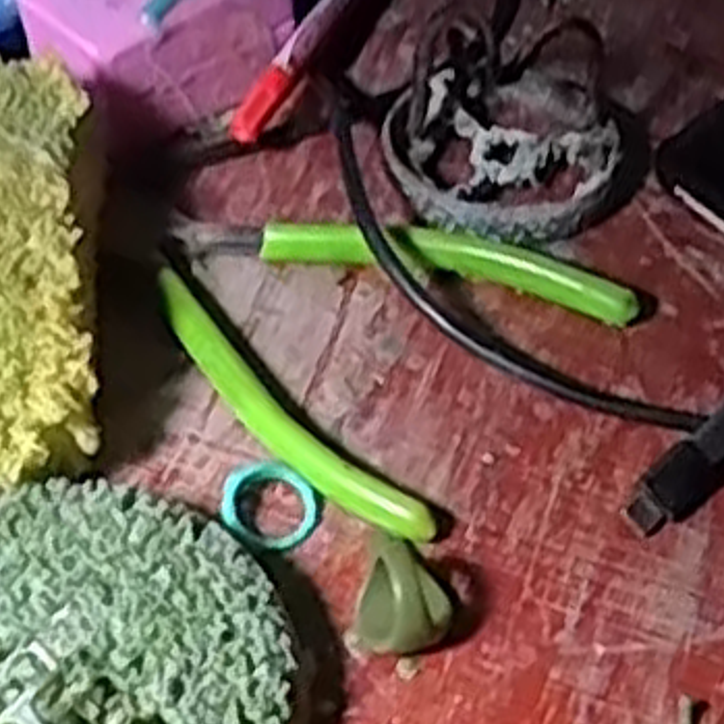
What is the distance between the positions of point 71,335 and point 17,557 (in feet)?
0.174

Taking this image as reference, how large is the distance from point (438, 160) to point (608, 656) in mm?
175

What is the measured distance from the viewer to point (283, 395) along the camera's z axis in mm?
345

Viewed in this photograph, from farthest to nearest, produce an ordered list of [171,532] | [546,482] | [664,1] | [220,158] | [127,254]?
[664,1] > [220,158] > [127,254] > [546,482] > [171,532]

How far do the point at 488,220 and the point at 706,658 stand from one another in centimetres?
13.9

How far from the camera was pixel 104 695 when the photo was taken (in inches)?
10.38

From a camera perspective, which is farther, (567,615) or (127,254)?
(127,254)

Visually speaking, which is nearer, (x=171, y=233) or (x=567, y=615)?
(x=567, y=615)

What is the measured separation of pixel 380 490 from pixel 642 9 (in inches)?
8.86

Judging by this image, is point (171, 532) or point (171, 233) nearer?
point (171, 532)

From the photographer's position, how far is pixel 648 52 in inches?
17.47

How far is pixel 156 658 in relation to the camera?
0.269m

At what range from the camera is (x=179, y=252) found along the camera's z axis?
37.6 cm

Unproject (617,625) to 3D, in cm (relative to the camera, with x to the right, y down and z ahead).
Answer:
(5.7, 5.9, 29.6)

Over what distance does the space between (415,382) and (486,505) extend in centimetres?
4.3

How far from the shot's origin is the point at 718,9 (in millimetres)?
452

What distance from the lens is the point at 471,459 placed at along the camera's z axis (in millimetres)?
330

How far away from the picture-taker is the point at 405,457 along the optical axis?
0.332 metres

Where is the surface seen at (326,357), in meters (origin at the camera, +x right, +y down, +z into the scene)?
(-0.009, -0.001, 0.356)

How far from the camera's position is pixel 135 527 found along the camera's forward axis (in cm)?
29.2

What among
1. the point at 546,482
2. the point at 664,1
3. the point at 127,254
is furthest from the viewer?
the point at 664,1

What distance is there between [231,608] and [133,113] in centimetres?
17.4

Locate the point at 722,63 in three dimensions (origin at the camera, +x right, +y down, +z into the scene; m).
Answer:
(0.117, -0.097, 0.440)
